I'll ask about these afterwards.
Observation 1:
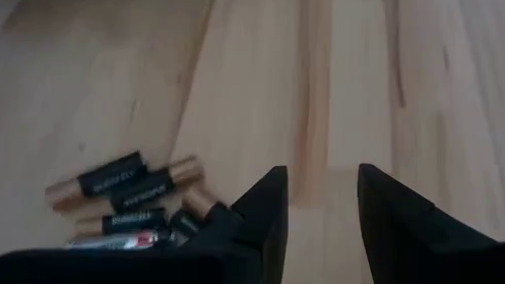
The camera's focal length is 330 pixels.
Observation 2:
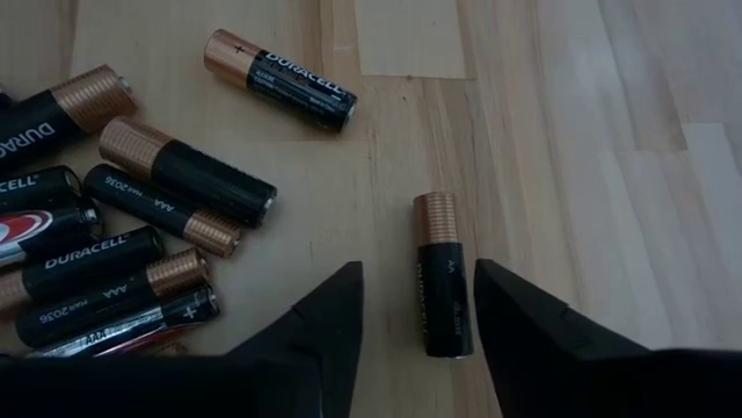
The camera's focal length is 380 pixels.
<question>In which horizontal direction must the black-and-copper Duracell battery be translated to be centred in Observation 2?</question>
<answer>right</answer>
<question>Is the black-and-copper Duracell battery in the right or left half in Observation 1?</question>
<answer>left</answer>
